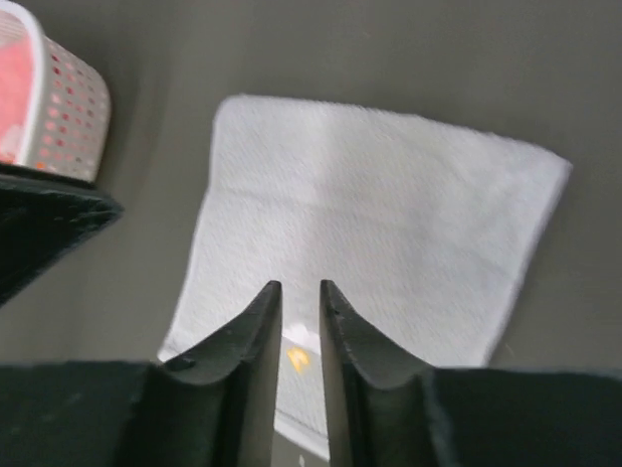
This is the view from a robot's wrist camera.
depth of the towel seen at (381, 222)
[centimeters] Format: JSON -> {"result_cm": 27.1}
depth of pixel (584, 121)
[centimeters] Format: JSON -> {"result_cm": 22.4}
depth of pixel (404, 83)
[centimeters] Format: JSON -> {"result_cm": 26.9}
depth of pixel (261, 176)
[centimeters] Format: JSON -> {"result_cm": 31.4}
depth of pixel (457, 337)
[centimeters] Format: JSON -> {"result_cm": 24.7}
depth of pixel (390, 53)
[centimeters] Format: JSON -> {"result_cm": 27.4}
